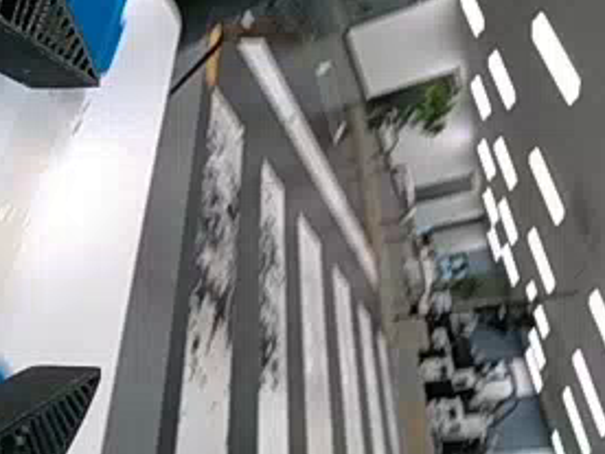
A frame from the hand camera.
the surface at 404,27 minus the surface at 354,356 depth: 3.73 m
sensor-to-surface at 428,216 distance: 9.20 m
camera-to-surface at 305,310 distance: 3.64 m
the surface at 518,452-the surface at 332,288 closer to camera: the surface at 332,288
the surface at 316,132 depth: 5.51 m
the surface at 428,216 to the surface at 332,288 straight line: 5.17 m
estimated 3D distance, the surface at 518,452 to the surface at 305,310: 5.49 m
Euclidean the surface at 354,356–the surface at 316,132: 2.52 m
